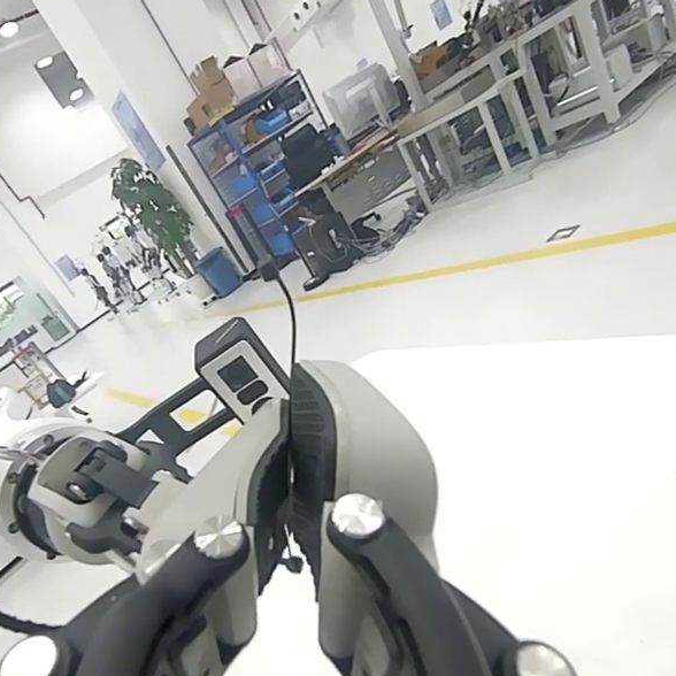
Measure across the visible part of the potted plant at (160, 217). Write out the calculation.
Real size ≈ 125.7 cm
Opposite edges: (115, 166), (196, 259)
Size in the image = √((196 - 115)² + (259 - 166)²) = 123 px
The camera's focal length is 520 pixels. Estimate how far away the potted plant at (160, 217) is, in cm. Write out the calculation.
Distance = focal length · real size / size in the image = 520 · 125.7 / 123 = 531.4 cm
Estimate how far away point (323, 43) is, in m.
5.200
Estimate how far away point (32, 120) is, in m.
6.280
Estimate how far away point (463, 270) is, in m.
2.791
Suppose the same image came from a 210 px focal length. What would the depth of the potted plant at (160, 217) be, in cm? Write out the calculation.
Distance = focal length · real size / size in the image = 210 · 125.7 / 123 = 214.6 cm
